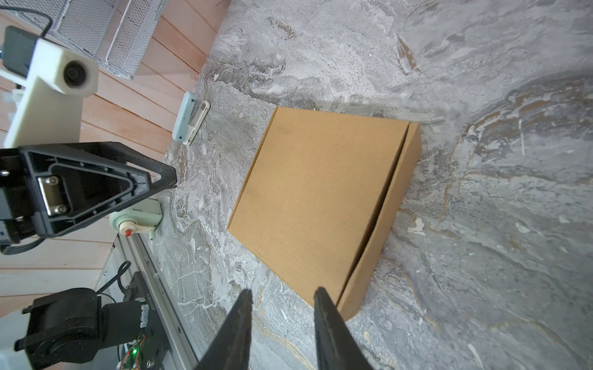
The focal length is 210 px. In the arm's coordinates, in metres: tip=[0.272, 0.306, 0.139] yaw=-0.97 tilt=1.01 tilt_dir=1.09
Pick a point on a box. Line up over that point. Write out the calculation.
Box: at (328, 178)
Spot straight below the gripper: (346, 291)
Gap right in the picture ≈ -0.005 m
Gap up in the picture ≈ 0.081 m
Picture right, in the arm's axes = (cos(yaw), sin(yaw)) = (cos(-0.97), sin(-0.97)) = (0.565, -0.825)
Picture up, in the arm's axes = (-sin(yaw), cos(yaw)) = (0.825, 0.565)
Move = gap right × picture right + gap up × picture up = -0.005 × (0.565, -0.825) + 0.081 × (0.825, 0.565) = (0.064, 0.050) m
New position = tip + move = (0.272, 0.306) + (0.064, 0.050) = (0.336, 0.356) m
Distance to move = √(0.064² + 0.050²) = 0.081 m
Lined up to begin with (within 0.02 m)? 0.081 ≥ 0.02, so no
